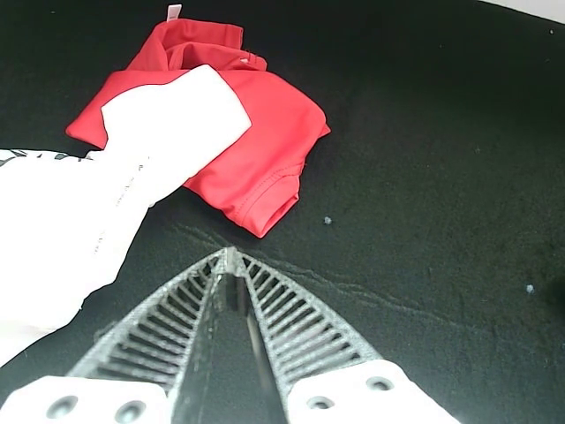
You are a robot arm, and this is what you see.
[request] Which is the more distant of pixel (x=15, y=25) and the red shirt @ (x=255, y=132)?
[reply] Pixel (x=15, y=25).
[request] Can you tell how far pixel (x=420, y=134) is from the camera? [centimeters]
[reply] 36.1 cm.
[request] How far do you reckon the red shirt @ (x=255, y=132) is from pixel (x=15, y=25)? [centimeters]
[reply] 46.5 cm.
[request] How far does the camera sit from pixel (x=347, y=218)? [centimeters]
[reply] 35.7 cm.
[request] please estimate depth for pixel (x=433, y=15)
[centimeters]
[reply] 39.3 cm.
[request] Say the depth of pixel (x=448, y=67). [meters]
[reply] 0.371 m.
